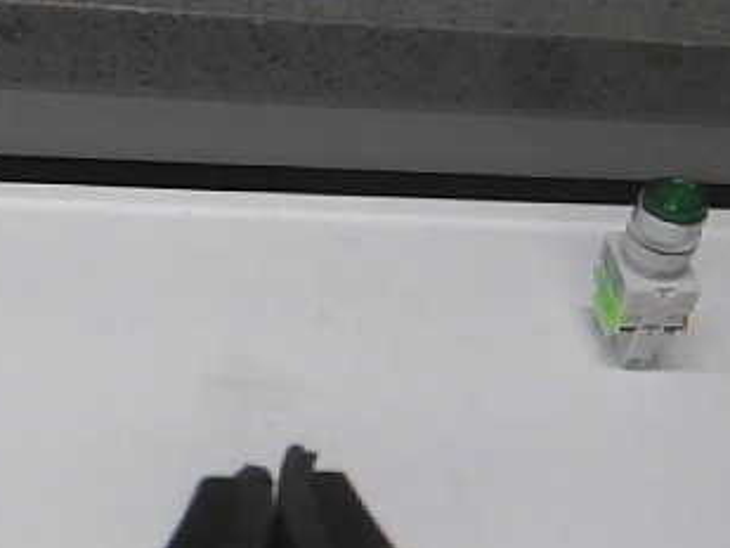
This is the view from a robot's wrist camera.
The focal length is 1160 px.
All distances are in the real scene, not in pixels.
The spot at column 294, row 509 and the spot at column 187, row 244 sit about 0.42 metres from each other.
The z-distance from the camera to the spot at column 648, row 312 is 0.48 metres.
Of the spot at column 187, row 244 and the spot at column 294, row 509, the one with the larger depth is the spot at column 187, row 244.
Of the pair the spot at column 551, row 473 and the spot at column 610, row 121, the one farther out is the spot at column 610, row 121.
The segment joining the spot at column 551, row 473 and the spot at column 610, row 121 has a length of 0.18 metres.
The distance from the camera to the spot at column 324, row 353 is 0.48 metres.
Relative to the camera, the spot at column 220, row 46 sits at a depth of 0.49 metres.
